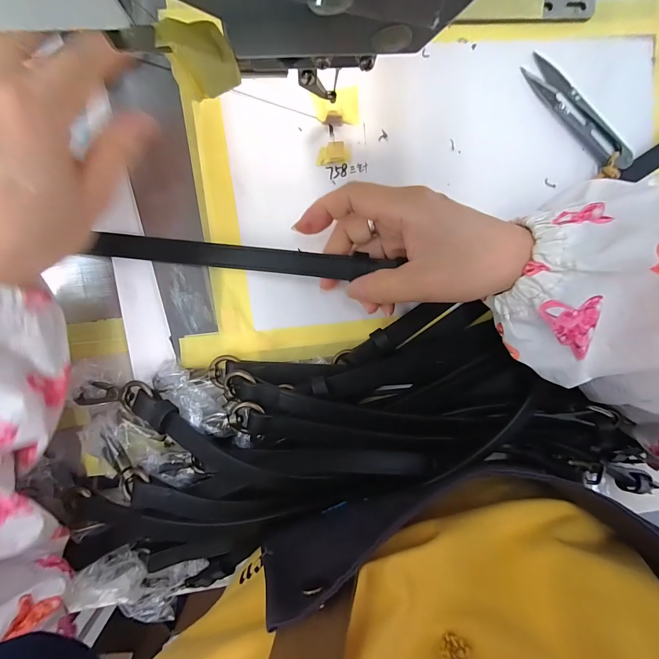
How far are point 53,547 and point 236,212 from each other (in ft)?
0.819

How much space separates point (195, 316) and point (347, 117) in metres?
0.172

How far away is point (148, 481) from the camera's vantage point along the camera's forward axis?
0.203 metres

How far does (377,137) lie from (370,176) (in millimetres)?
26

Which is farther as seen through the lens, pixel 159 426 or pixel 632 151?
pixel 632 151

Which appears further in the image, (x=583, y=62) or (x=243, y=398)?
(x=583, y=62)

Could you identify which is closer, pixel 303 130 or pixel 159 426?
pixel 159 426

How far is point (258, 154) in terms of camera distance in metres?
0.219

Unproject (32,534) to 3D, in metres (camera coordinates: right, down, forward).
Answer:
(-0.163, 0.112, 0.175)

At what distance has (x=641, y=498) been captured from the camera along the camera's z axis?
26.3 cm

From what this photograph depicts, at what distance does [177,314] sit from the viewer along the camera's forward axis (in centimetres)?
21.9

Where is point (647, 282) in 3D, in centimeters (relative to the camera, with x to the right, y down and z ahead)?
(15.1, -2.2, 14.8)

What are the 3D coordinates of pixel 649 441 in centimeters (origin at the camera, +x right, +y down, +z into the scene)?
(20.2, 7.1, 19.6)

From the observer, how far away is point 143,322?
0.219 metres

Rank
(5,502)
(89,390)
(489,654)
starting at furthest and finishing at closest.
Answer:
1. (89,390)
2. (5,502)
3. (489,654)

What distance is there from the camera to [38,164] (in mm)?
134

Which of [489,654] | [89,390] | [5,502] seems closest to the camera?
[489,654]

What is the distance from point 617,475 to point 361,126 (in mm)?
346

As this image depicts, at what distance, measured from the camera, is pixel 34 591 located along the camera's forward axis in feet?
0.564

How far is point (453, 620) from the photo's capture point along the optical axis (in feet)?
0.480

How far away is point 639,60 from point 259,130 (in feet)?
0.932

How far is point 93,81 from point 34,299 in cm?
10.4

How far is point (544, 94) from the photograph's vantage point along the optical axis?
0.226 m
